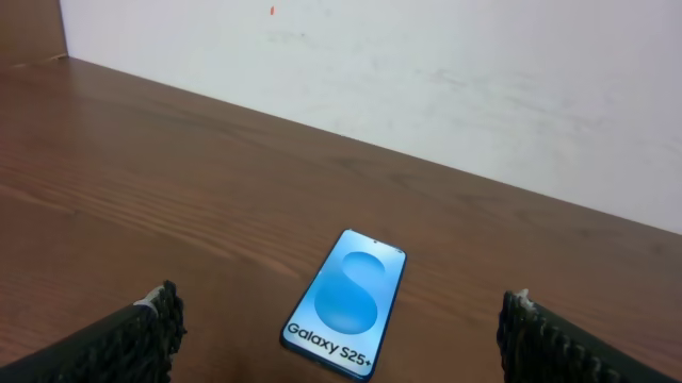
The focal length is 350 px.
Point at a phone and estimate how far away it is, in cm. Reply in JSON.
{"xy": [337, 322], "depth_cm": 27.9}
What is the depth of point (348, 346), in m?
0.266
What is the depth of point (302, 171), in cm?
48.0
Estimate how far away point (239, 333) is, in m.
0.258
